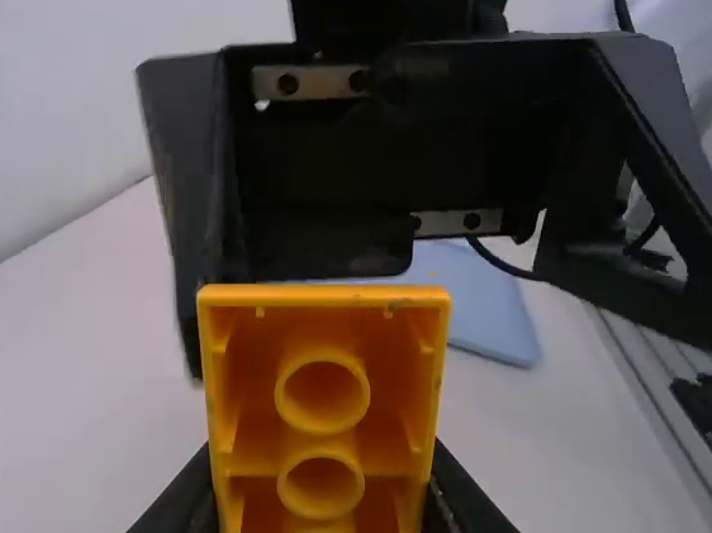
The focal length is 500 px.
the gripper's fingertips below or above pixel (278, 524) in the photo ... Above.
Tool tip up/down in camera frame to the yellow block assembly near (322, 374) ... Up.
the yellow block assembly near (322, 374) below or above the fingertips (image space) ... Above.
